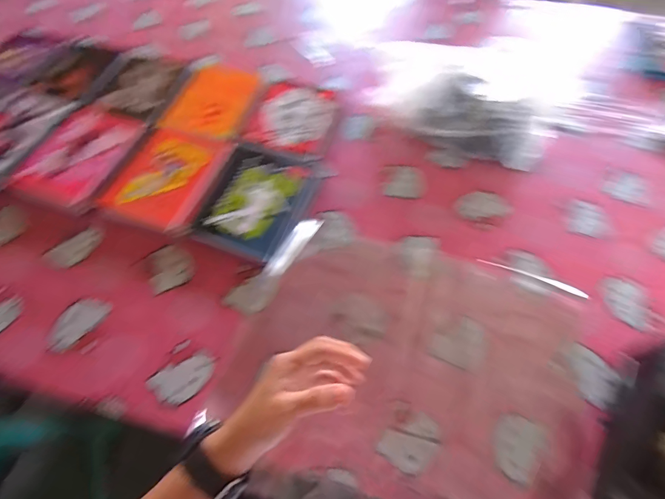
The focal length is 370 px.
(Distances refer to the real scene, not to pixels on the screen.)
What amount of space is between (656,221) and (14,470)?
1.674 meters

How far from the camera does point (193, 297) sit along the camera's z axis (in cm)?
57.3

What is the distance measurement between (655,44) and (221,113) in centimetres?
104.5

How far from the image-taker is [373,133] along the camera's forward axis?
2.361 ft

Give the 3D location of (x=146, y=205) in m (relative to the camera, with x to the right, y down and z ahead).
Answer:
(-0.326, -0.078, 0.640)

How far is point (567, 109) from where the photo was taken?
76.6 centimetres

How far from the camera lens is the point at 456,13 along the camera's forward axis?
3.157 ft

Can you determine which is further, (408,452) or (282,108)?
(282,108)

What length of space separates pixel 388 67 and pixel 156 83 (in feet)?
1.632

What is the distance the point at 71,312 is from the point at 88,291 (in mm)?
37

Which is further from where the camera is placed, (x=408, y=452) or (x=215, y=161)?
(x=215, y=161)

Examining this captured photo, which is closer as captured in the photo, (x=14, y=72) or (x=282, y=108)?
(x=282, y=108)

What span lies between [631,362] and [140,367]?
0.679 metres

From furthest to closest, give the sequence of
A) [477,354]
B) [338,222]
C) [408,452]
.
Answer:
[338,222], [477,354], [408,452]

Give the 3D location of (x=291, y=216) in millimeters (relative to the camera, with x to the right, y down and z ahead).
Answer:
(-70, -55, 618)

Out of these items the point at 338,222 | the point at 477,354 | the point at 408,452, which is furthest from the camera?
the point at 338,222

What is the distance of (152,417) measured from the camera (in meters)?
0.487

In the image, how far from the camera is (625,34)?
0.925m

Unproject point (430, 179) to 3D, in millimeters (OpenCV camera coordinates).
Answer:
(184, -132, 701)

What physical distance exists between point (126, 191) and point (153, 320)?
243mm

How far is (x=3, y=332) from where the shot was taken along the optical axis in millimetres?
549

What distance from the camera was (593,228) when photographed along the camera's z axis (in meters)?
0.657

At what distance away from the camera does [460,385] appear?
52.4 centimetres
